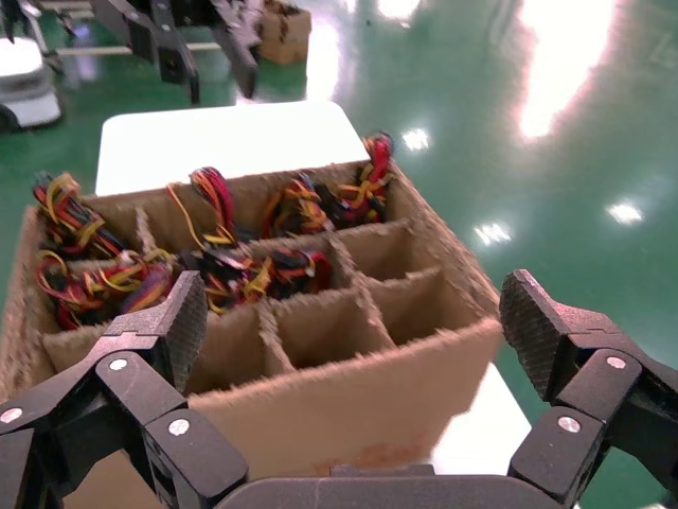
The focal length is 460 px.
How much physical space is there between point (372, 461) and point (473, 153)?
2.187 metres

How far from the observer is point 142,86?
2662mm

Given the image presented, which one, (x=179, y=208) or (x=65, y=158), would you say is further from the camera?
(x=65, y=158)

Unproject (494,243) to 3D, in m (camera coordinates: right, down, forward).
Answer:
(0.657, -0.047, 1.990)

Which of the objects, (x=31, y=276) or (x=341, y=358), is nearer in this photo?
(x=31, y=276)

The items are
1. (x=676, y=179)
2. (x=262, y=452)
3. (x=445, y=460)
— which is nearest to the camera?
(x=262, y=452)

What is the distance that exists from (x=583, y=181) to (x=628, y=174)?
0.943ft

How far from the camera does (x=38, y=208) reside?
440 millimetres

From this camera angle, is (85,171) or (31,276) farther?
(85,171)

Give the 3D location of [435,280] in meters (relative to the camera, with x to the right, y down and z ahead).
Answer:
(0.097, 0.026, 0.468)

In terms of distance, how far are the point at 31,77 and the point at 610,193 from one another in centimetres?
284.1

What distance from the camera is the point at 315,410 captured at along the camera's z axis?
14.31 inches

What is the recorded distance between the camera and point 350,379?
0.351 m

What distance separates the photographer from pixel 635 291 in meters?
1.873

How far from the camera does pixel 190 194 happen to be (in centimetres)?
49.7

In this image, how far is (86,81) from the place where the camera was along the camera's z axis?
2.659 meters

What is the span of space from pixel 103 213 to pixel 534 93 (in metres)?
3.072

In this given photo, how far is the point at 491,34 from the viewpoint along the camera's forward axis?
3590 millimetres

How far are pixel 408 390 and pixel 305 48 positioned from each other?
9.744ft

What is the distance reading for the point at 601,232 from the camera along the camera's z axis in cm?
210.0

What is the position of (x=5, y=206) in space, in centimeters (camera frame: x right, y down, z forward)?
(-141.8, -20.5, 189.8)

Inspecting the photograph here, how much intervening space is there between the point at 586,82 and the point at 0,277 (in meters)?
3.497

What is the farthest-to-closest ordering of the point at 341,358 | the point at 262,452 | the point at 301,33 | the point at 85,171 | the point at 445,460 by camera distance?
the point at 301,33, the point at 85,171, the point at 445,460, the point at 341,358, the point at 262,452
